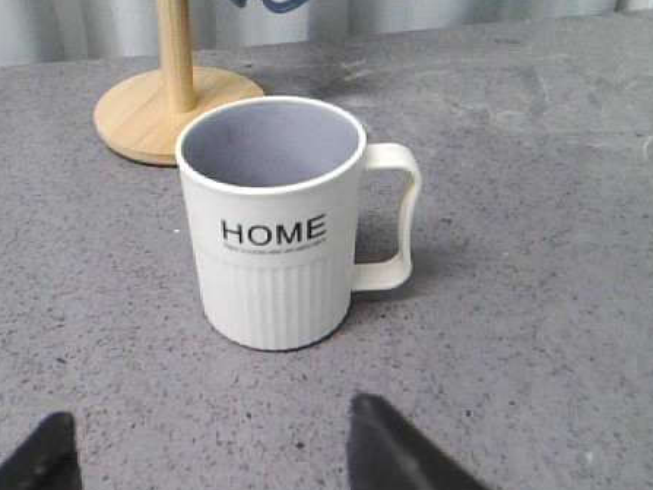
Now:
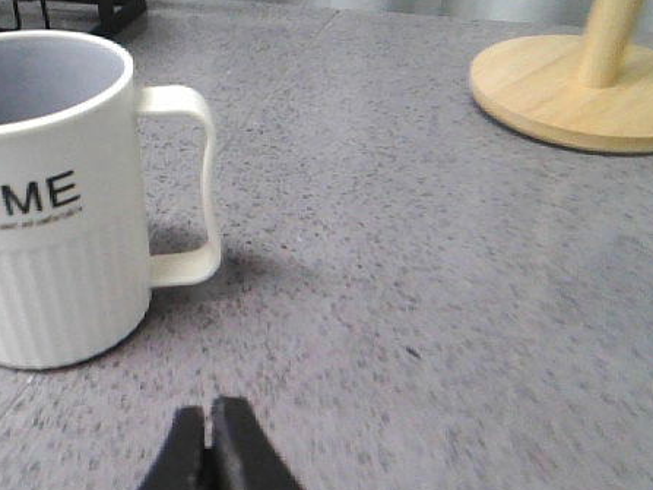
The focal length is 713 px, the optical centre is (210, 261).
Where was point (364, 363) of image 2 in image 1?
[27, 379]
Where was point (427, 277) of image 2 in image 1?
[71, 298]
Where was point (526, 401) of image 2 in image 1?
[134, 371]
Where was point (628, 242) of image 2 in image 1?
hidden
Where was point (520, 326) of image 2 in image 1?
[132, 318]
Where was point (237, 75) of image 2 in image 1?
out of view
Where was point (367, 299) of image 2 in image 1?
[28, 329]
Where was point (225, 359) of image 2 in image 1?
out of view
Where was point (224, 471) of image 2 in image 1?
on the gripper
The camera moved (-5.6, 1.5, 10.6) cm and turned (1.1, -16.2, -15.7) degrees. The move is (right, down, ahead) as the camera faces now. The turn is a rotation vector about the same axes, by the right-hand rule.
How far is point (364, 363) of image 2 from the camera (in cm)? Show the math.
Same point in image 1: (27, 379)
Lens distortion: small
With the camera's turn undone = (27, 379) rotated by (-1.1, 16.2, 15.7) degrees = (204, 363)
Disparity in x = 204 - 364 = -160 px
Pixels from centre = 204 - 210 = -6 px
Depth = (focal length * move right - pixels from centre * move ahead) / disparity = (713 * (-5.6) - (-6) * 10.6) / (-160) = (-3992.8 - (-63.6)) / (-160) = -3929.2 / (-160) = 24.6 cm
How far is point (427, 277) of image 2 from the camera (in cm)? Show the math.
Same point in image 1: (71, 298)
Lens distortion: small
With the camera's turn undone = (71, 298) rotated by (-1.1, 16.2, 15.7) degrees = (265, 300)
Disparity in x = 265 - 427 = -162 px
Pixels from centre = 265 - 210 = 55 px
Depth = (focal length * move right - pixels from centre * move ahead) / disparity = (713 * (-5.6) - 55 * 10.6) / (-162) = (-3992.8 - 583) / (-162) = -4575.8 / (-162) = 28.2 cm
